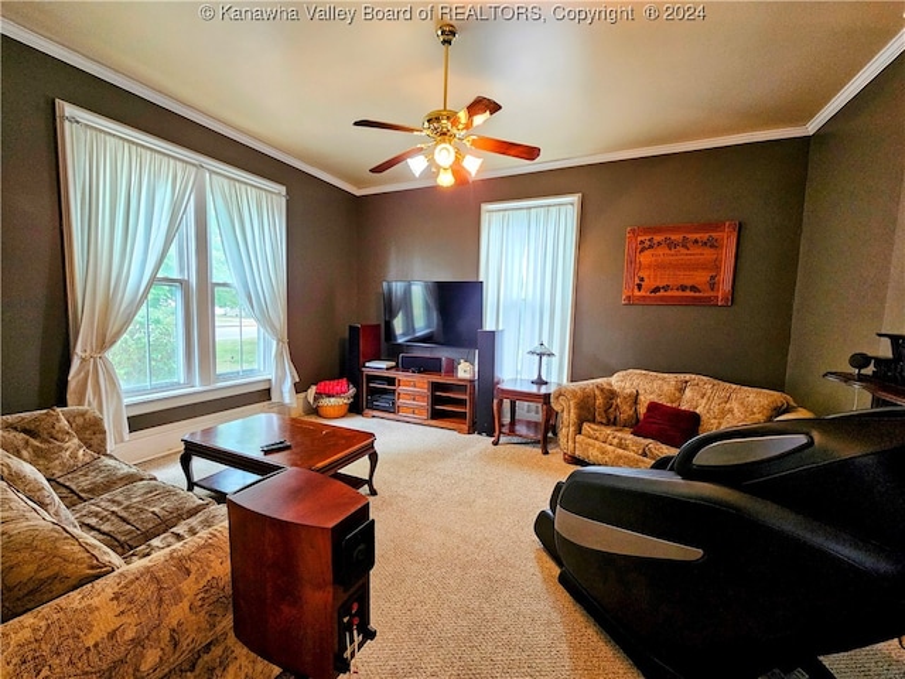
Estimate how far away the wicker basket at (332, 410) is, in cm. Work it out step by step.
Endpoints: (316, 412), (348, 410)
True size ~ 37.3 cm
Size in pixels = sqrt((348 - 316)**2 + (412 - 410)**2) = 32 px
Focal length ~ 380 px
Distance from the camera = focal length * true size / size in pixels = 380 * 37.3 / 32 = 442.9 cm
